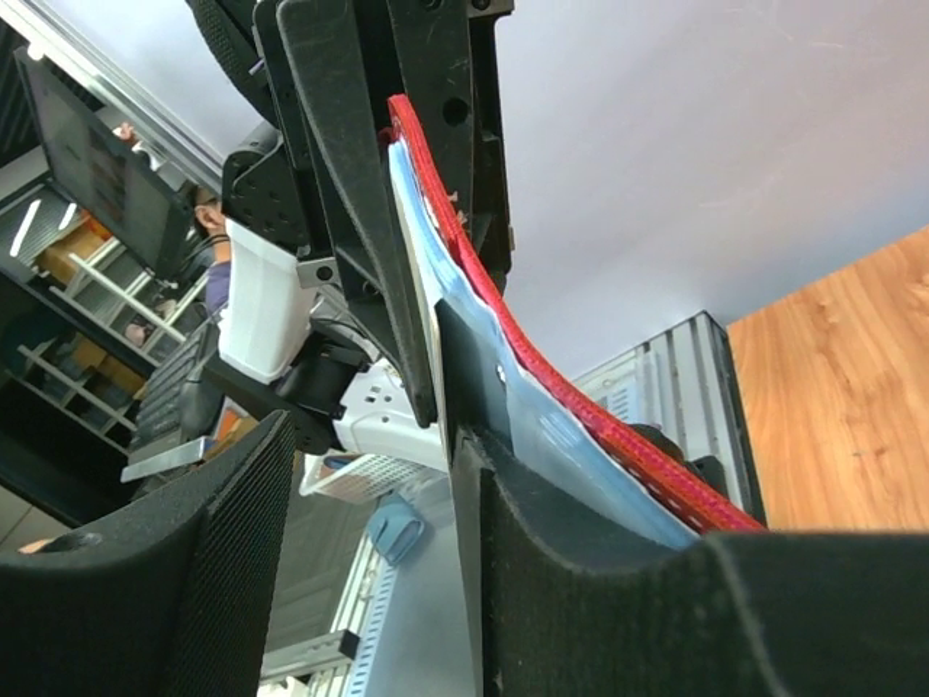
How much lateral travel brings the tool tip in line with the red cover at (678, 490)?

right 5.0 centimeters

Depth to the red cover at (678, 490), please.

9.8 centimeters

